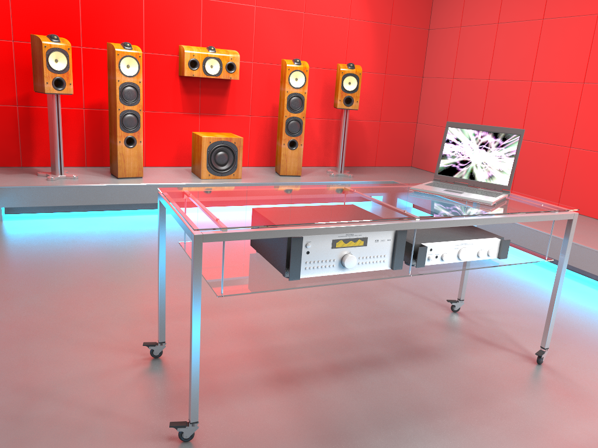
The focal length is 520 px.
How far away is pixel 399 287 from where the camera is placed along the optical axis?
298cm

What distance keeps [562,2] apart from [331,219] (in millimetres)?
3679

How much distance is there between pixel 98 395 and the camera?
1.80 meters

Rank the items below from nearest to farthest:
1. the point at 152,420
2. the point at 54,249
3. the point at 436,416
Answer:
the point at 152,420, the point at 436,416, the point at 54,249

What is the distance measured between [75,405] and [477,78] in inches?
180

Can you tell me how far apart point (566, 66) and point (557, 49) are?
0.18m

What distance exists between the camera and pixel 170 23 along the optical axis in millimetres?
4514

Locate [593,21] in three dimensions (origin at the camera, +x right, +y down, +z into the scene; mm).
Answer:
(2227, -1537, 3923)

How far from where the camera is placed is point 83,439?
1581mm

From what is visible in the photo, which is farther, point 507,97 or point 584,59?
point 507,97

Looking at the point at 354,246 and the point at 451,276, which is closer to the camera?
the point at 354,246

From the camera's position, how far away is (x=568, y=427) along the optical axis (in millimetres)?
1812

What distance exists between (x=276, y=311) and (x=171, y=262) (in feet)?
2.90

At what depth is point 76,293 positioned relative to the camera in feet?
8.50

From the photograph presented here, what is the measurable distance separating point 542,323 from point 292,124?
2794 millimetres

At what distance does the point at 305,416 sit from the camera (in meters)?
1.77

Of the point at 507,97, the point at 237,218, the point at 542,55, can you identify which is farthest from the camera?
the point at 507,97

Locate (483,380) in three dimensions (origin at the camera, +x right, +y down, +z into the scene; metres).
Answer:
(0.74, 0.63, 2.08)

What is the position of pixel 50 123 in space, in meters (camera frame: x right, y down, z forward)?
(-1.89, -0.76, 3.94)

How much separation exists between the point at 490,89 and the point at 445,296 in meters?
2.76

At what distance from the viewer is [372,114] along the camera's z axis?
5.61 meters

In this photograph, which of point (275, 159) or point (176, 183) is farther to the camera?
point (275, 159)

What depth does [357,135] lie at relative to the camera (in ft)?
18.4
